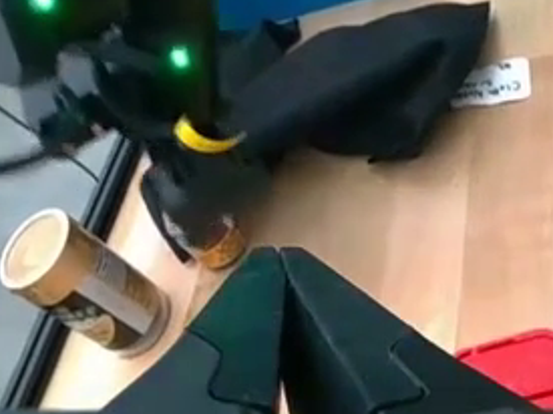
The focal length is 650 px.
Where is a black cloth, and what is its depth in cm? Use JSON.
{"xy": [352, 95], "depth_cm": 43.4}
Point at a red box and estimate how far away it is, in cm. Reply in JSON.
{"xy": [525, 360], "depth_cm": 24.3}
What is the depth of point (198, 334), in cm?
7.4
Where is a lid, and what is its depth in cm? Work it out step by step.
Location: (35, 246)
Edge pixels: (2, 281), (67, 215)
Size in pixels = sqrt((67 - 2)^2 + (281 - 215)^2) = 93 px
True size: about 5.8 cm
Distance = focal length * true size / size in pixels = 650 * 5.8 / 93 = 40.5 cm
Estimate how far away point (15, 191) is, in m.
2.49
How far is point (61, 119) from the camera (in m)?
0.34
